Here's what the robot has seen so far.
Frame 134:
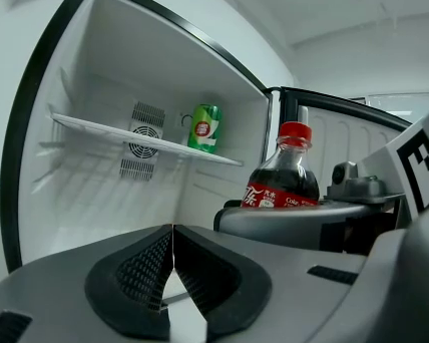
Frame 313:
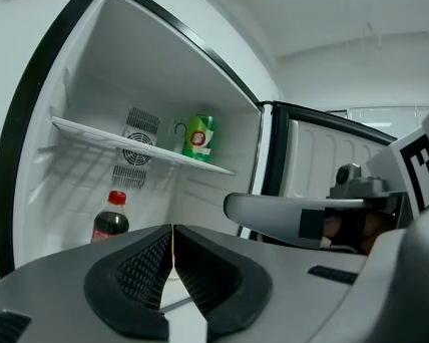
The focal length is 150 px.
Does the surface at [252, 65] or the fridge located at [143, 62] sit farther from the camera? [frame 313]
Farther: the surface at [252, 65]
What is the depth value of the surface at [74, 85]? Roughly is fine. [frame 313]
15 centimetres, roughly.
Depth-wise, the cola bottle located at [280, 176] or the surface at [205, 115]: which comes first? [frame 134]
The cola bottle located at [280, 176], by the look of it.
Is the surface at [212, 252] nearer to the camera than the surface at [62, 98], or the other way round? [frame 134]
That would be the surface at [212, 252].
